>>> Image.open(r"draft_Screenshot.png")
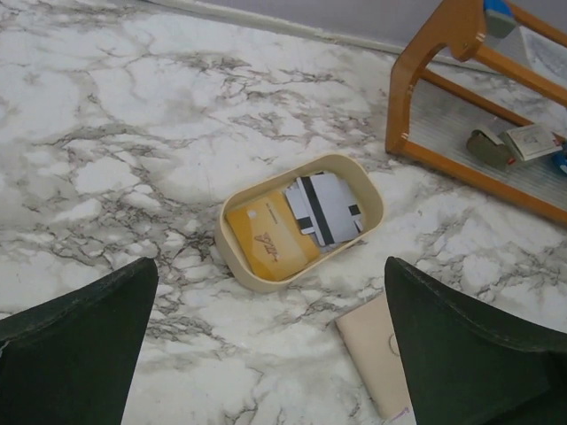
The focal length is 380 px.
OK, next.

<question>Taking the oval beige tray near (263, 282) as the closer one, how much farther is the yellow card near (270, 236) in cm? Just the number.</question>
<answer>6</answer>
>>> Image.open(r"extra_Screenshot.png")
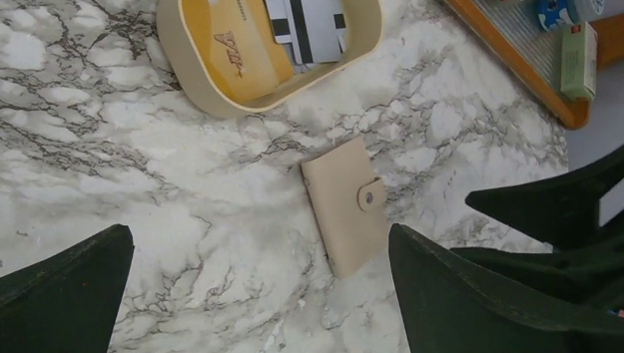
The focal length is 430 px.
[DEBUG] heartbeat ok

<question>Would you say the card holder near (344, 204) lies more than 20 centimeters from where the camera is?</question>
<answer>yes</answer>
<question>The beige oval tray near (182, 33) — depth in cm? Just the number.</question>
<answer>25</answer>
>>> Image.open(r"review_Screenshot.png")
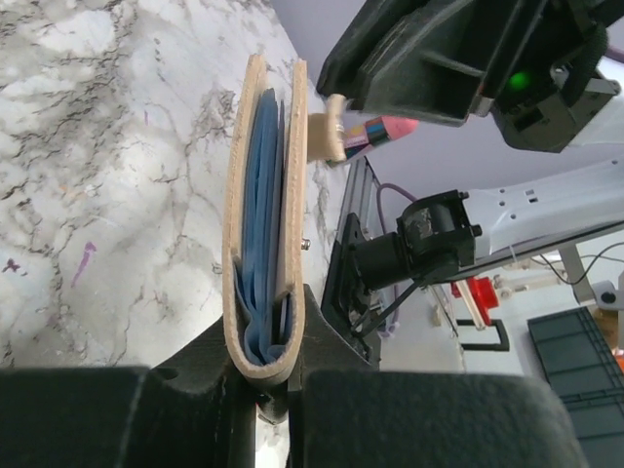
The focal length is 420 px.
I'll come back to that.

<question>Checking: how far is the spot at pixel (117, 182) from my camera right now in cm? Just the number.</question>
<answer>24</answer>
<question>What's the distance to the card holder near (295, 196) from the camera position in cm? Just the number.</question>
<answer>8</answer>
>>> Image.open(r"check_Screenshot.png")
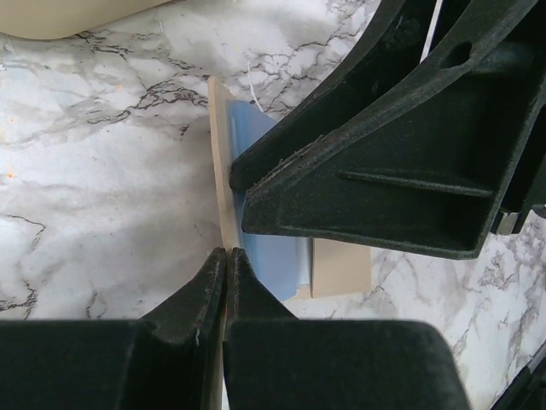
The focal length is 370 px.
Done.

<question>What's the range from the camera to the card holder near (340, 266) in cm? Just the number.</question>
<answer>24</answer>
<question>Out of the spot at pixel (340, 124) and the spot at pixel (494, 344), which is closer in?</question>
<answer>spot at pixel (340, 124)</answer>
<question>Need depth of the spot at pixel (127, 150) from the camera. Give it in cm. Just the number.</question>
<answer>17</answer>
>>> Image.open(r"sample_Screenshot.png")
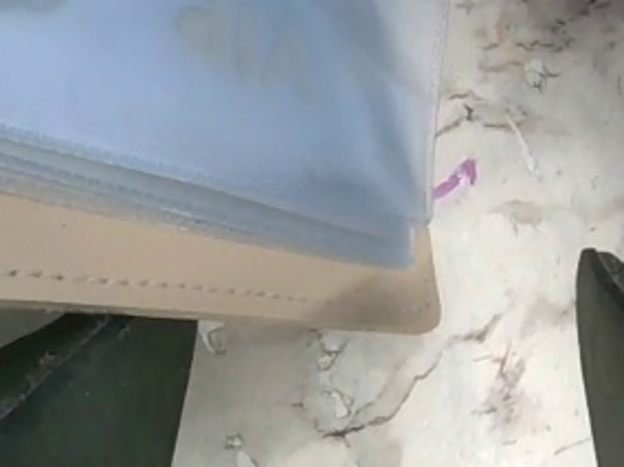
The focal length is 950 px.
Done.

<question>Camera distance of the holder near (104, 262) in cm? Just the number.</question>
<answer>13</answer>
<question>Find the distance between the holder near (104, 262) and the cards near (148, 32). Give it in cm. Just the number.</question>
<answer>3</answer>
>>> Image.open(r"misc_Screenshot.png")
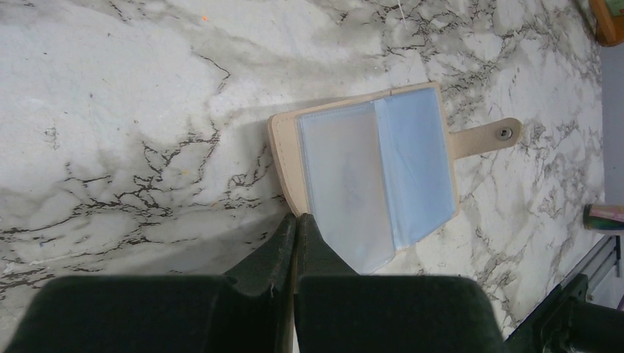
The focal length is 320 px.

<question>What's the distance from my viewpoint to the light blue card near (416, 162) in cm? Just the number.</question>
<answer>21</answer>
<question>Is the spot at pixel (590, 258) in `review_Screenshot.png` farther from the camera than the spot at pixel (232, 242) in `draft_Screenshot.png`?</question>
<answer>yes</answer>
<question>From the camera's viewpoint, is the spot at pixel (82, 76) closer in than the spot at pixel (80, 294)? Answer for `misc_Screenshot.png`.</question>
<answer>no</answer>
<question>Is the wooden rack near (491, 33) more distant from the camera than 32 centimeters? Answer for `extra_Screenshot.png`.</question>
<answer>yes</answer>
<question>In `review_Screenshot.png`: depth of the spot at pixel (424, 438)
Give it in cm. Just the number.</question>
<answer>3</answer>
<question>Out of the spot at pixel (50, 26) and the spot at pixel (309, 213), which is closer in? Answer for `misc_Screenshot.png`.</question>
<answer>spot at pixel (50, 26)</answer>
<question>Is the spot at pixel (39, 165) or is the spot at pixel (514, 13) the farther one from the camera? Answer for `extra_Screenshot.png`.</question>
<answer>spot at pixel (514, 13)</answer>
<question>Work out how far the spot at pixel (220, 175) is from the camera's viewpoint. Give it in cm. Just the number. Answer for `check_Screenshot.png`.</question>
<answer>15</answer>
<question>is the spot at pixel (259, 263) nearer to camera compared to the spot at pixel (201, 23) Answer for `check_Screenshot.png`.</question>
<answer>yes</answer>
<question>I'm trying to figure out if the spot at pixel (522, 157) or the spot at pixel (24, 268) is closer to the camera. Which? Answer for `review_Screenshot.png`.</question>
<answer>spot at pixel (24, 268)</answer>
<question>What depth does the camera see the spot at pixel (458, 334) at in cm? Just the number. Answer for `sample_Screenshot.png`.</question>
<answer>21</answer>
